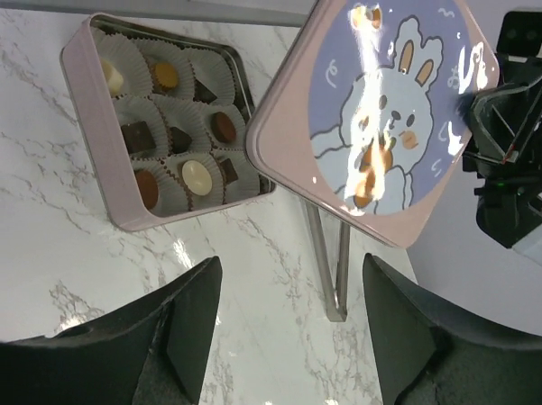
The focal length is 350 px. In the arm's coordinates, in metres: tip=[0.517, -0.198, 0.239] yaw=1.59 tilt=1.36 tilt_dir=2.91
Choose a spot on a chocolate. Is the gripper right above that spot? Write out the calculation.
Chocolate: at (139, 139)
Spot straight below the gripper: (87, 306)
Offset right in the picture ≈ 0.006 m
Offset up in the picture ≈ 0.151 m
Picture right, in the arm's axes = (cos(yaw), sin(yaw)) = (cos(1.59), sin(1.59)) = (-0.019, 1.000)
Picture up, in the arm's axes = (-sin(yaw), cos(yaw)) = (-1.000, -0.019)
Move = offset right × picture right + offset up × picture up = 0.006 × (-0.019, 1.000) + 0.151 × (-1.000, -0.019) = (-0.151, 0.003) m
Goal = tip + move = (0.517, -0.198) + (-0.151, 0.003) = (0.366, -0.195) m
Distance to move = √((-0.151)² + 0.003²) = 0.151 m
Lined up (within 0.02 m)? 0.151 ≥ 0.02, so no
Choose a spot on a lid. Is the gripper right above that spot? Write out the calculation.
Lid: at (357, 126)
Spot straight below the gripper: (87, 306)
Offset right in the picture ≈ 0.067 m
Offset up in the picture ≈ 0.103 m
Picture right, in the arm's axes = (cos(yaw), sin(yaw)) = (cos(1.59), sin(1.59)) = (-0.019, 1.000)
Picture up, in the arm's axes = (-sin(yaw), cos(yaw)) = (-1.000, -0.019)
Move = offset right × picture right + offset up × picture up = 0.067 × (-0.019, 1.000) + 0.103 × (-1.000, -0.019) = (-0.104, 0.065) m
Goal = tip + move = (0.517, -0.198) + (-0.104, 0.065) = (0.413, -0.133) m
Distance to move = √((-0.104)² + 0.065²) = 0.123 m
Lined up (within 0.02 m)? 0.123 ≥ 0.02, so no
